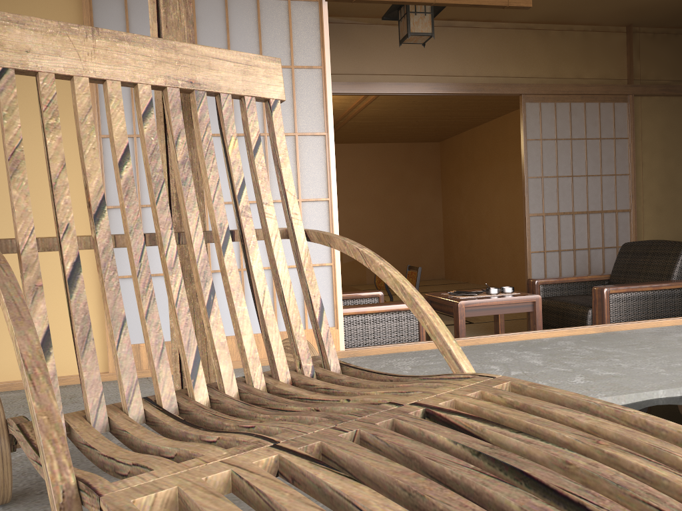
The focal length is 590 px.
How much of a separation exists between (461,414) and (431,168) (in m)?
10.3

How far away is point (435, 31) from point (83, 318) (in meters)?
4.12

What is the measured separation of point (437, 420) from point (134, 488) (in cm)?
38

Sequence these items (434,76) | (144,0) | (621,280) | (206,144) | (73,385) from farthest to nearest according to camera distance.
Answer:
(434,76) > (621,280) > (144,0) > (73,385) > (206,144)

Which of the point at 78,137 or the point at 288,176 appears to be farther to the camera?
the point at 288,176

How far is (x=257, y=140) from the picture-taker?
1281 mm

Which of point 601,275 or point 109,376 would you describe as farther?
point 601,275

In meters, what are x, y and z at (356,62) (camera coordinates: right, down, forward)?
(0.11, -1.51, 4.34)

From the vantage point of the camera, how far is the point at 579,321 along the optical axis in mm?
3700

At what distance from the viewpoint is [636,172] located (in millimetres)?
4914

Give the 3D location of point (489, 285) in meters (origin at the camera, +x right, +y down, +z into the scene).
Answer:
(2.31, 0.28, 9.19)

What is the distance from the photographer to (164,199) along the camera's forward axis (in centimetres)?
112

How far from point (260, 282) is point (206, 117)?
360 mm

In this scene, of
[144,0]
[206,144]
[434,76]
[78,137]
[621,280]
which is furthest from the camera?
[434,76]

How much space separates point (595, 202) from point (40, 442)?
5.43m

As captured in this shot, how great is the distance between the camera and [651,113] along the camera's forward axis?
16.2 feet

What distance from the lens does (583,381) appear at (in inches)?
80.2

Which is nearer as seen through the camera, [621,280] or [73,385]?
[73,385]

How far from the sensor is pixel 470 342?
2764 mm

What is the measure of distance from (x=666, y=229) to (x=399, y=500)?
5.21 meters

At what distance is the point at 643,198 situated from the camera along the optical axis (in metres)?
4.94

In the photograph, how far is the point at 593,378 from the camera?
6.80ft

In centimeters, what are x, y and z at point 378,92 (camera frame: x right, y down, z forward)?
(27, -128, 431)
